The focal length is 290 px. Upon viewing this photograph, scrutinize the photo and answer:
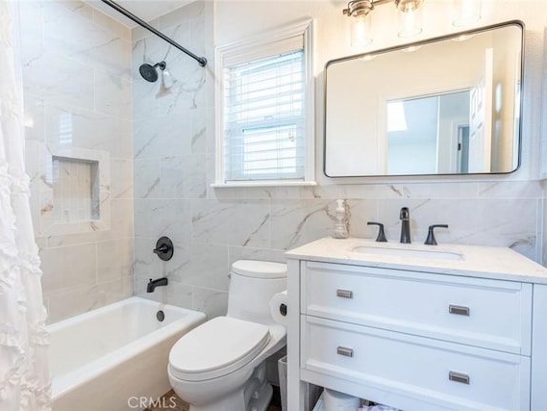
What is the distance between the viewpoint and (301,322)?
1156 millimetres

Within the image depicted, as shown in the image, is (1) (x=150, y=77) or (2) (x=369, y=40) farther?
(1) (x=150, y=77)

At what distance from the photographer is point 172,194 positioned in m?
2.13

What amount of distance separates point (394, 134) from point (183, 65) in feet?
4.97

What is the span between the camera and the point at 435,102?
136cm

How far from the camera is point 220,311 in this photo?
1.97 metres

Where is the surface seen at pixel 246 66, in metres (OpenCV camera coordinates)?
(-0.17, -0.88, 1.86)

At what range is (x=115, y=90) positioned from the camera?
2.18m

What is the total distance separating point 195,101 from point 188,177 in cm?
52

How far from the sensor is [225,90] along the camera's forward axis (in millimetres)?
1921

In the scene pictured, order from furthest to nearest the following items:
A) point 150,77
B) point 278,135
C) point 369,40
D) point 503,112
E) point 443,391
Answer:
point 150,77, point 278,135, point 369,40, point 503,112, point 443,391

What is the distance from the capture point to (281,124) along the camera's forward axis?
176cm

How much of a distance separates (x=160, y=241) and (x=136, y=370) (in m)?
0.86

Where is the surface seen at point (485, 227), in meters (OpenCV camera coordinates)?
(0.94, 0.10, 1.30)

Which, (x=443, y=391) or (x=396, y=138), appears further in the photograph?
(x=396, y=138)

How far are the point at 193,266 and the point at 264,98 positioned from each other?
47.8 inches

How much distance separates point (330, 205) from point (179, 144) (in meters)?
1.17

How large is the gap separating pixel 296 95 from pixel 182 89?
88 centimetres

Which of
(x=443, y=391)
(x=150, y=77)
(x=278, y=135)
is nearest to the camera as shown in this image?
(x=443, y=391)

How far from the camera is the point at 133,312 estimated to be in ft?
7.26

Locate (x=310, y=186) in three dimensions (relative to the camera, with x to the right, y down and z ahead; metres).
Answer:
(0.21, -0.11, 1.65)

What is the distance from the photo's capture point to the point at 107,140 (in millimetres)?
2129

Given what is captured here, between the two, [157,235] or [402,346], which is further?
[157,235]
